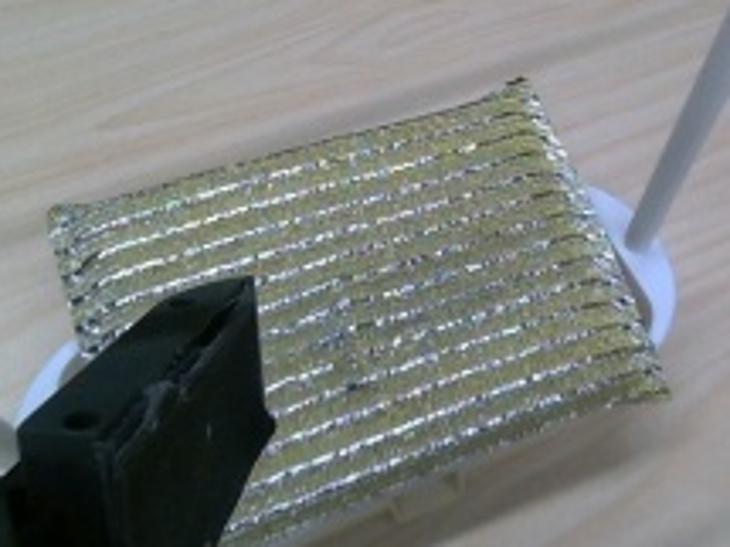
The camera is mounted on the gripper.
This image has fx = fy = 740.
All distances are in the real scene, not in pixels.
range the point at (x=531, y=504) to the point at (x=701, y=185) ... 0.120 m
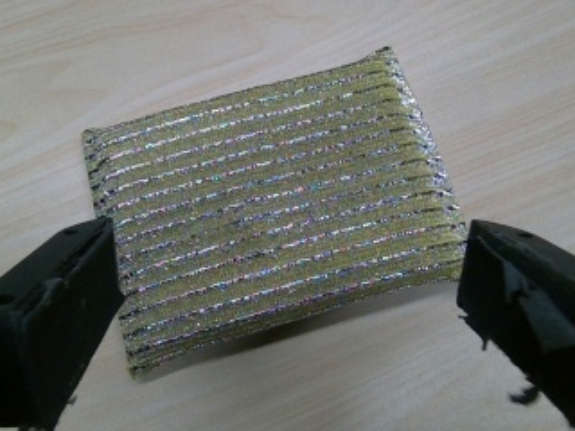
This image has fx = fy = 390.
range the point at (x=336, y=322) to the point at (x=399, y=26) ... 0.133 m
